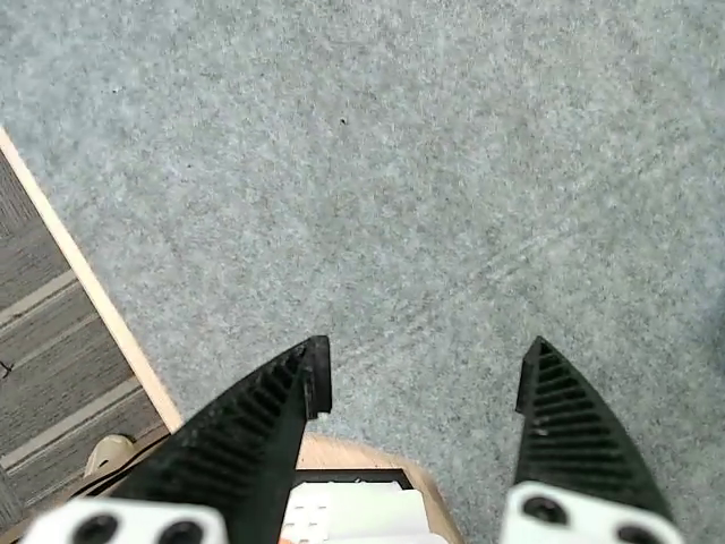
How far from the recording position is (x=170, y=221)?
0.277m

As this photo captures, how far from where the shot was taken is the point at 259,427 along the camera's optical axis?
3.98 inches

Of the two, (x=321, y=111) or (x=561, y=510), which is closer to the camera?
(x=561, y=510)

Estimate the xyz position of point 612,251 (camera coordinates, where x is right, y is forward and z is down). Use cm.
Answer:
(12.7, 25.1, -0.8)

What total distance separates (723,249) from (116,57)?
1.055 ft

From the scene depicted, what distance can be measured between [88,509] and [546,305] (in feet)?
0.740

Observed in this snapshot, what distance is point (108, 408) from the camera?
1.099 metres

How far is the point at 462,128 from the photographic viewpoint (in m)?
0.261

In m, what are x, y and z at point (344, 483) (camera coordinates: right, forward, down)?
(-0.002, 0.256, 0.107)

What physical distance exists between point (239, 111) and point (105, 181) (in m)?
0.082

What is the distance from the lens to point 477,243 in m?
0.259

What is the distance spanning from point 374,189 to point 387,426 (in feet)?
0.398

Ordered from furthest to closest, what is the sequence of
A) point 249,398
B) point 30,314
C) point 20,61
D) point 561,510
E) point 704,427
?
point 30,314
point 20,61
point 704,427
point 249,398
point 561,510

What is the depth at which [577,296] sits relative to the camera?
0.254 meters

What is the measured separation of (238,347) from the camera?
27.4cm

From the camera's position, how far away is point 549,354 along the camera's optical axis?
0.396ft

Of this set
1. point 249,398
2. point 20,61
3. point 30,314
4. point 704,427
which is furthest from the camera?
point 30,314

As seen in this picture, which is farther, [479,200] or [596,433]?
[479,200]

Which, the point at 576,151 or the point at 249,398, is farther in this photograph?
the point at 576,151

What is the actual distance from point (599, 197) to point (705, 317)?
0.256ft

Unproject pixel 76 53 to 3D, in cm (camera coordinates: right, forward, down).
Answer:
(-14.7, 27.9, -11.5)

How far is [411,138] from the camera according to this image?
0.264 metres

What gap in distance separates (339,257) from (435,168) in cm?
6.7
